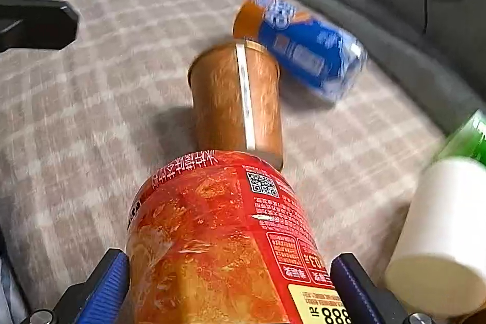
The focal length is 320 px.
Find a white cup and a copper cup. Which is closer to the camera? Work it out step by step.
White cup: pixel (438, 271), depth ≈ 14.9 cm
Copper cup: pixel (235, 78), depth ≈ 20.4 cm
Compare the depths: 14.9 < 20.4
Closer: white cup
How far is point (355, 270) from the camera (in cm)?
9.3
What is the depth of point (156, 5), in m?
0.37
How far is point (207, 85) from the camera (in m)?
0.21
